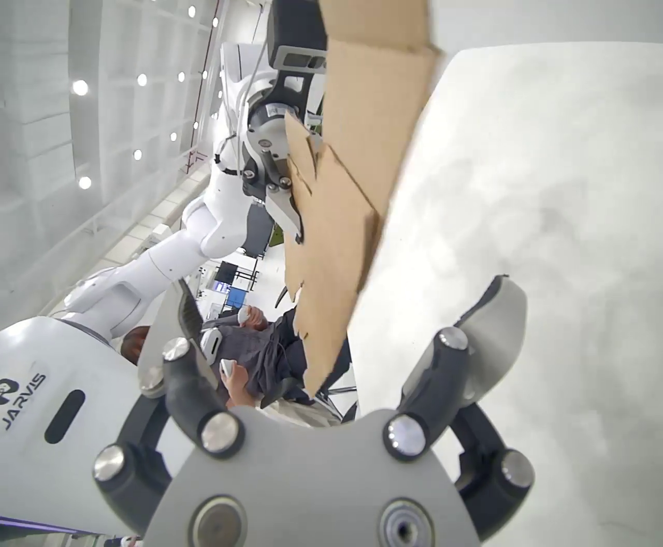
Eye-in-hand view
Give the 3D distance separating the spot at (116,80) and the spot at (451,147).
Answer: 239.7 inches
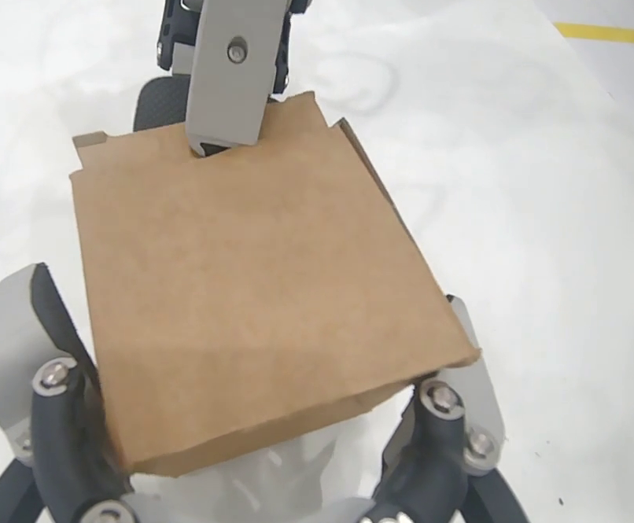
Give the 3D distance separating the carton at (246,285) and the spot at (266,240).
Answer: 0.5 inches
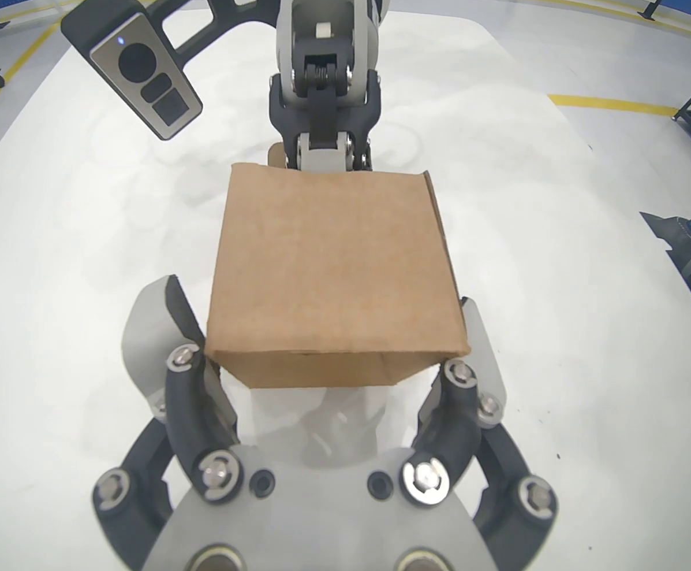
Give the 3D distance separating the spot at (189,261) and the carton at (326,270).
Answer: 5.2 inches
